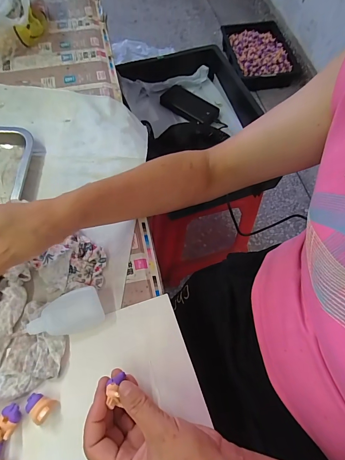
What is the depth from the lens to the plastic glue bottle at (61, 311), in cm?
33.0
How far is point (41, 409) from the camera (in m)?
0.295
